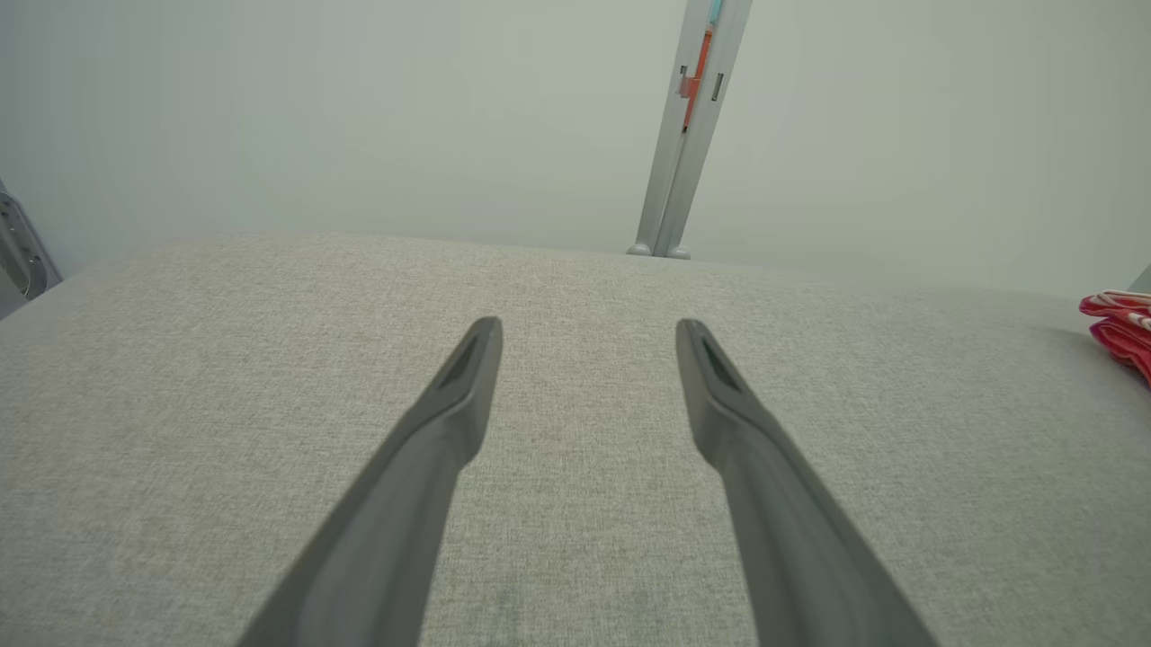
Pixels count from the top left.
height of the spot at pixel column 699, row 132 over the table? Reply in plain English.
Its height is 3.9 centimeters.
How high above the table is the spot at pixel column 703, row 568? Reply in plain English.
It's 0.0 centimeters up.
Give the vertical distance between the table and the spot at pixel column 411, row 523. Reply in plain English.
It's 11.7 centimeters up.
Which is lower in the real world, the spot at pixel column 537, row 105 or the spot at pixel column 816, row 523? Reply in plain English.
The spot at pixel column 537, row 105 is lower.
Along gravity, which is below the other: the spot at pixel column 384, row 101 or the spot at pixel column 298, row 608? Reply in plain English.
The spot at pixel column 384, row 101 is lower.
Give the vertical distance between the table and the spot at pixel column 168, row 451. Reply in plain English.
Its height is 0.0 centimeters.
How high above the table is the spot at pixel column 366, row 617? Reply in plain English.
Its height is 11.6 centimeters.
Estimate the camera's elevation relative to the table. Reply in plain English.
The camera is at 18.2 centimeters.
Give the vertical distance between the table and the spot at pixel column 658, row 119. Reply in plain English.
It's 5.1 centimeters up.
